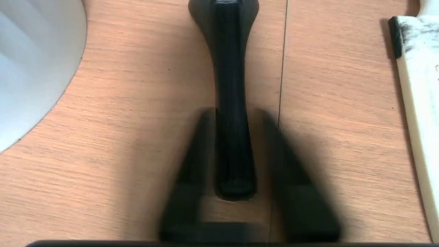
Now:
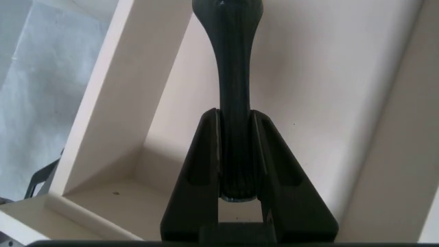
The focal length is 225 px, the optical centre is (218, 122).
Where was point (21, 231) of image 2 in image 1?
out of view
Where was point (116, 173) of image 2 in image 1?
out of view
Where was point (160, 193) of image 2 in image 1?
out of view
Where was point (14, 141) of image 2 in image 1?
out of view
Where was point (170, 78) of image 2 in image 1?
out of view
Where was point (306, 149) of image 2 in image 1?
out of view
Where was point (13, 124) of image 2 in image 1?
out of view
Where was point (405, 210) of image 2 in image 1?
out of view
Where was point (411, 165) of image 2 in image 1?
out of view
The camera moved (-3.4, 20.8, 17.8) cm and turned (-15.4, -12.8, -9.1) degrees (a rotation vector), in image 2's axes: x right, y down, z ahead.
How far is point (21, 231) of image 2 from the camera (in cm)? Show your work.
In image 1: out of view, so can't triangulate
Depth: about 21.6 cm
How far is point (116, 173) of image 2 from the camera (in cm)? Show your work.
In image 1: out of view, so can't triangulate
Depth: about 33.8 cm
